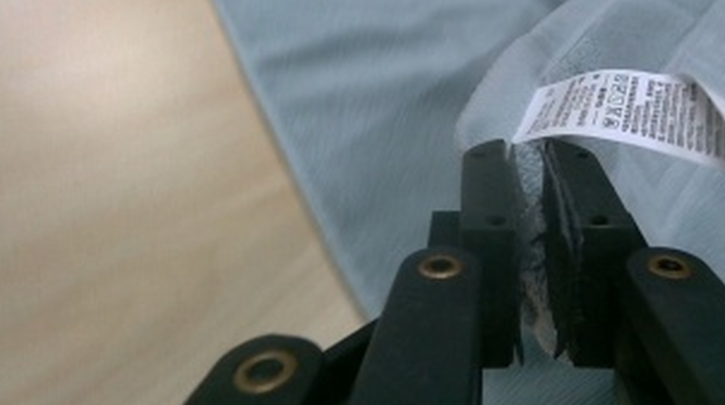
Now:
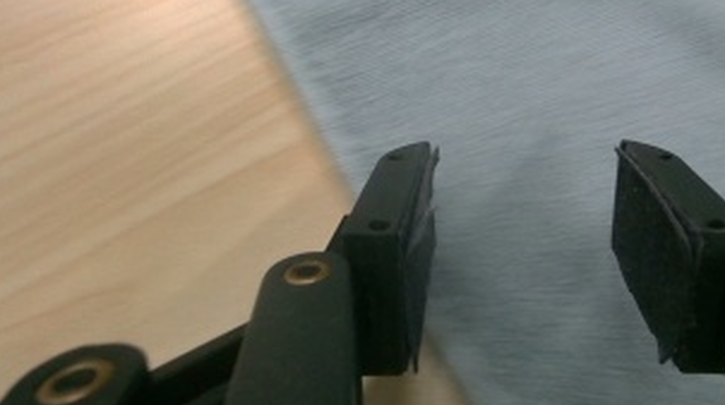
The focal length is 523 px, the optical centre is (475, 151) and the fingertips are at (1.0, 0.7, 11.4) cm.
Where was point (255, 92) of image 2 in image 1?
[258, 153]
